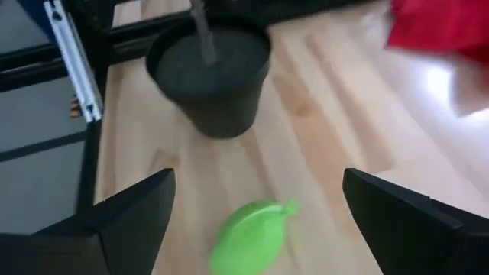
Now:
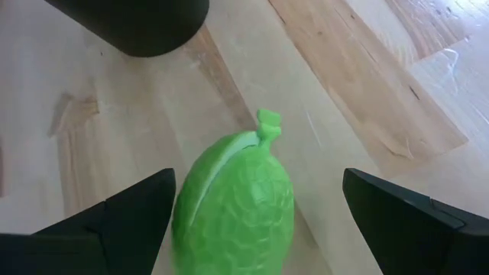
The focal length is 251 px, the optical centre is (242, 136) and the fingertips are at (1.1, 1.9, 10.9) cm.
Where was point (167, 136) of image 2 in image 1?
[221, 189]
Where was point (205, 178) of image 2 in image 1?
[245, 216]
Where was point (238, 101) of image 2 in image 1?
[266, 179]
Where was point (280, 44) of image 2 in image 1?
[294, 152]
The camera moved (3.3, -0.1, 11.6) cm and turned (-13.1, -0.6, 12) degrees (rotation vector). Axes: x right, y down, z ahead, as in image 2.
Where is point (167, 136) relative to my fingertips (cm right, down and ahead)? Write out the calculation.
In image 1: (221, 189)
Lens distortion: small
With the camera's turn undone = (221, 189) rotated by (13.1, 0.6, -12) degrees = (229, 134)
Shift in x = 229 - 167 = 62 px
Pixels from centre = 229 - 242 = -13 px
Depth = (focal length * move right - pixels from centre * move ahead) / shift = (251 * 3.3 - (-13) * 11.6) / 62 = (828.3 - (-150.8)) / 62 = 979.1 / 62 = 15.8 cm
Right of the camera = (x - centre x) * depth / focal length = (167 - 242) * 15.8 / 251 = -4.7 cm
Down from the camera = (y - centre y) * depth / focal length = (136 - 136) * 15.8 / 251 = 0.0 cm
From the fingertips = (right, down, depth) - fingertips = (-4.7, 0.0, 15.8) - (1.1, 1.9, 10.9) = (-5.8, -1.9, 4.9) cm
Between the fingers? no
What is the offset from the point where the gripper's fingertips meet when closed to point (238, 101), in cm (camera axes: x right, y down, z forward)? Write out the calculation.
In image 1: (266, 179)
Lens distortion: small
With the camera's turn undone = (266, 179) rotated by (13.1, 0.6, -12) degrees = (271, 115)
Shift in x = 271 - 238 = 33 px
Pixels from centre = 271 - 242 = 29 px
Depth = (focal length * move right - pixels from centre * move ahead) / shift = (251 * 3.3 - 29 * 11.6) / 33 = (828.3 - 336.4) / 33 = 491.9 / 33 = 14.9 cm
Right of the camera = (x - centre x) * depth / focal length = (238 - 242) * 14.9 / 251 = -0.2 cm
Down from the camera = (y - centre y) * depth / focal length = (101 - 136) * 14.9 / 251 = -2.1 cm
From the fingertips = (right, down, depth) - fingertips = (-0.2, -2.1, 14.9) - (1.1, 1.9, 10.9) = (-1.3, -4.0, 4.0) cm
Between the fingers? no
